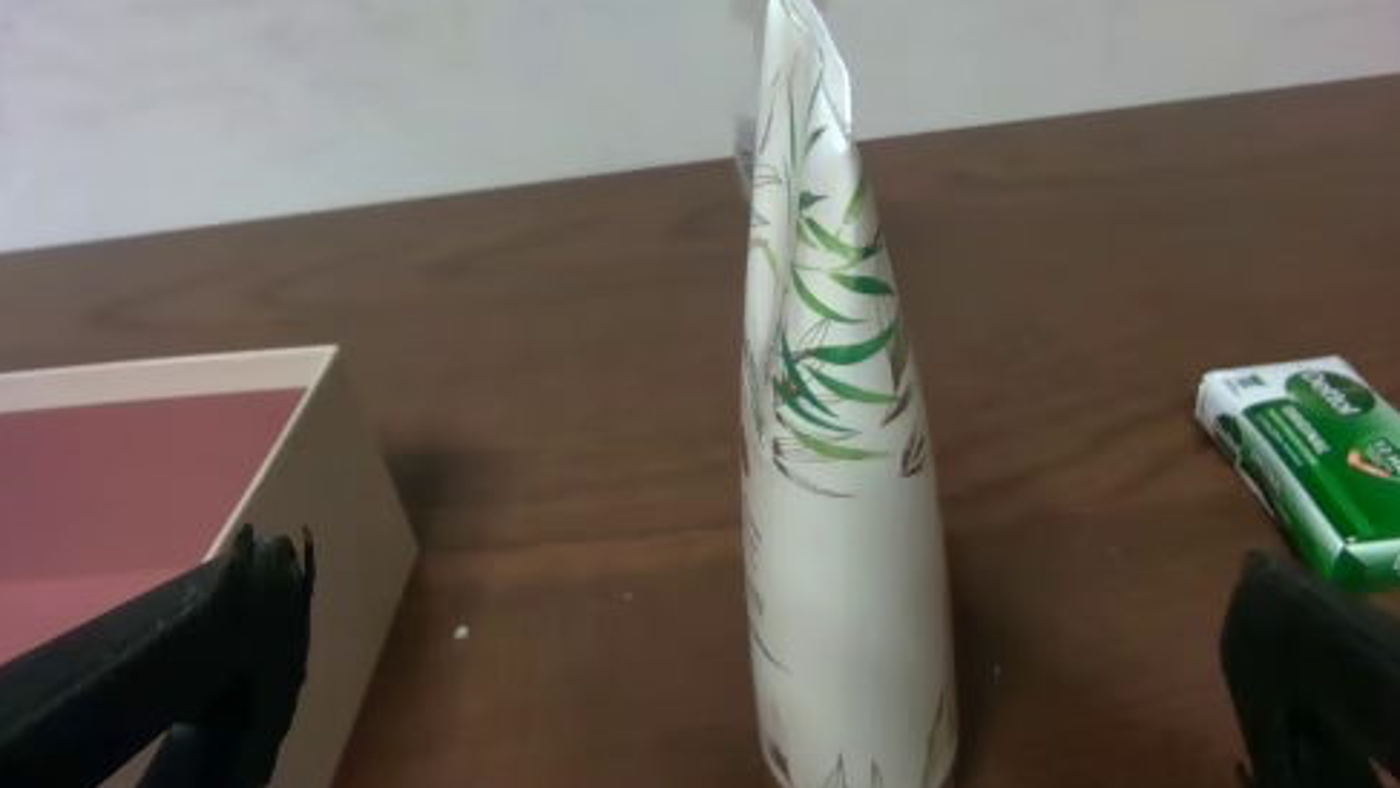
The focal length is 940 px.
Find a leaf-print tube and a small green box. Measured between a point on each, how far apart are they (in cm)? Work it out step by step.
Leaf-print tube: at (843, 553), depth ≈ 17.9 cm
Small green box: at (1387, 516), depth ≈ 27.4 cm
Gap across the image ≈ 17.0 cm
Depth gap = 27.4 - 17.9 = 9.5 cm
Total distance = sqrt(gap across the image^2 + depth gap^2) = sqrt(17.0^2 + 9.5^2) = 19.5 cm
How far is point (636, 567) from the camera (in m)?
0.322
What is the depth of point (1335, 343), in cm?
38.8
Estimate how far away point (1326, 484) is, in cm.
28.7
